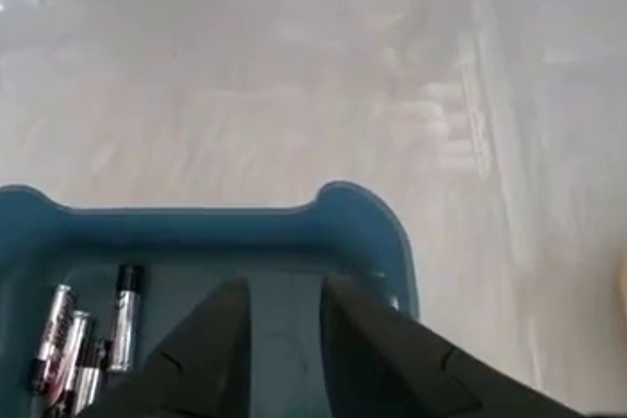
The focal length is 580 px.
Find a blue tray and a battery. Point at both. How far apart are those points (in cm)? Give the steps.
Blue tray: pixel (27, 245), depth ≈ 22.4 cm
Battery: pixel (43, 368), depth ≈ 22.1 cm
Gap across the image ≈ 4.8 cm
Depth gap = 22.4 - 22.1 = 0.3 cm
Distance = √(gap across the image² + depth gap²) = √(4.8² + 0.3²) = 4.8 cm
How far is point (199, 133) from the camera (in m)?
0.27
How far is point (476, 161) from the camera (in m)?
0.24
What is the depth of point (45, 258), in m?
0.23
